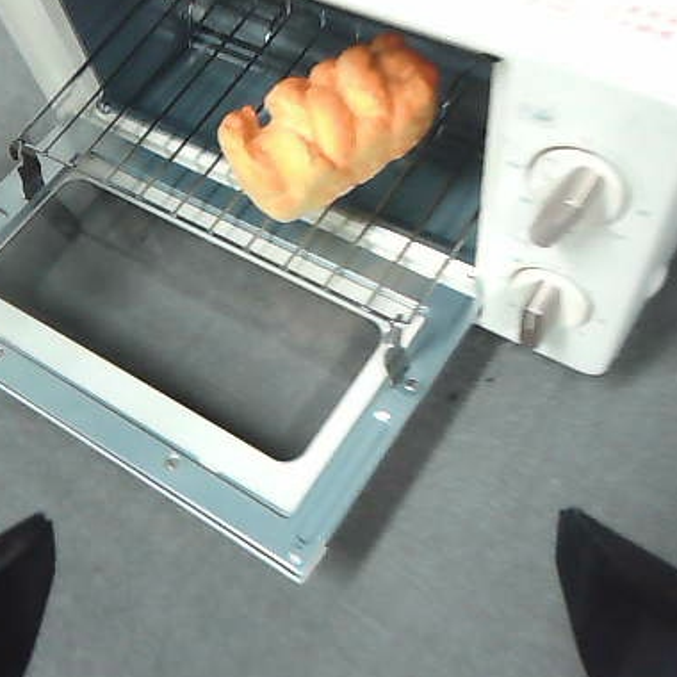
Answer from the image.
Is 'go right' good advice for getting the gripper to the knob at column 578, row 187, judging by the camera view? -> yes
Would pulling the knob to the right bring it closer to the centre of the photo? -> no
